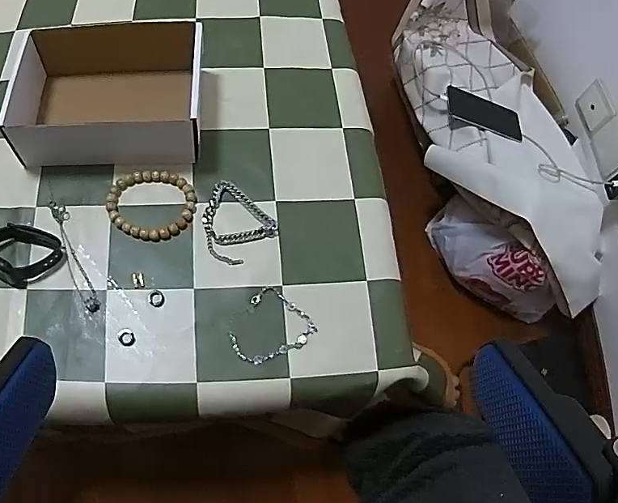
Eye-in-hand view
<question>how far away is the point at <246, 23> from the camera in this shot</question>
<answer>53.7 cm</answer>
<question>what depth is the black wristband near <20, 255> at</question>
<answer>40.3 cm</answer>
<question>Please determine how far apart the point at <341, 406> and the checkered table near <317, 150> are.</question>
<answer>24.7 cm</answer>
<question>How far away does the point at <203, 348> sit from the point where this was shot?</question>
<answer>40.5 cm</answer>
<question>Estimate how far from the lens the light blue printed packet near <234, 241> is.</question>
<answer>not in the image</answer>
<question>At which pixel can you see a phone, and how far away, in cm?</question>
<answer><486, 114>, 85.6 cm</answer>
